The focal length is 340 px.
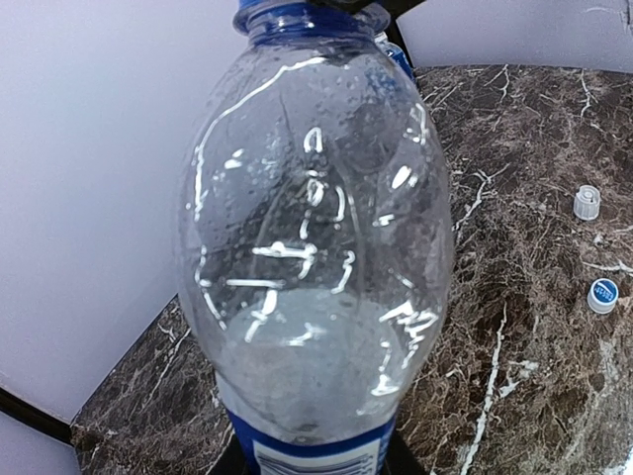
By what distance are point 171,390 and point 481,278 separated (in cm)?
41.2

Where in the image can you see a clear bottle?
[316,257]

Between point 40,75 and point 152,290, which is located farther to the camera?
point 152,290

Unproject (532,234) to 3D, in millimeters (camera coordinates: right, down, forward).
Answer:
(248, -4, 320)

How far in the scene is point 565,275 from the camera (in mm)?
269

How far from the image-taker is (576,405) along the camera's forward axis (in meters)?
0.191

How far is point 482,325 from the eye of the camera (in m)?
0.287

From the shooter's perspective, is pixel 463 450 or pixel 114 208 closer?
pixel 463 450

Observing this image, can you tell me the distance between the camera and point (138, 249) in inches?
20.76

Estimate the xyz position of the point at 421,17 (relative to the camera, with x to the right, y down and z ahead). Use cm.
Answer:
(29.0, -56.3, 70.9)

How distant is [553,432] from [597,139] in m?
0.398

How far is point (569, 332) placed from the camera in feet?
0.765

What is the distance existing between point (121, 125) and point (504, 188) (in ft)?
1.845

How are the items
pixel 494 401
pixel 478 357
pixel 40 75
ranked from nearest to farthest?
pixel 494 401 < pixel 478 357 < pixel 40 75

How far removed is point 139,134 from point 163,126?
0.141ft

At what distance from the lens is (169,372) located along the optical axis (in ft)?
1.423

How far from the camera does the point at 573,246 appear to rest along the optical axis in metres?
0.282

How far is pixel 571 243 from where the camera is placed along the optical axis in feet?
0.935
